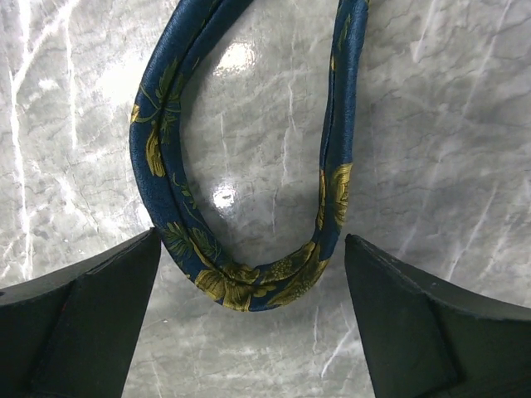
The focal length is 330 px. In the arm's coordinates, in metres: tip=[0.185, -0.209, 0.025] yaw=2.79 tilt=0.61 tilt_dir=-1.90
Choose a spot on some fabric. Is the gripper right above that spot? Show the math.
Fabric: at (197, 24)
Where the gripper would land: (253, 226)
Gap right in the picture ~ -0.021 m
Gap up in the picture ~ 0.089 m
Picture right, in the arm's axes = (cos(yaw), sin(yaw)) = (cos(2.79), sin(2.79)) = (-0.939, 0.344)
Picture up, in the arm's axes = (-sin(yaw), cos(yaw)) = (-0.344, -0.939)
Move = gap right * picture right + gap up * picture up = -0.021 * (-0.939, 0.344) + 0.089 * (-0.344, -0.939) = (-0.011, -0.091) m
Goal = tip + move = (0.185, -0.209) + (-0.011, -0.091) = (0.174, -0.300) m
Length of the move = sqrt((-0.011)**2 + (-0.091)**2) = 0.092 m
Lined up (within 0.02 m)? 0.092 >= 0.02, so no
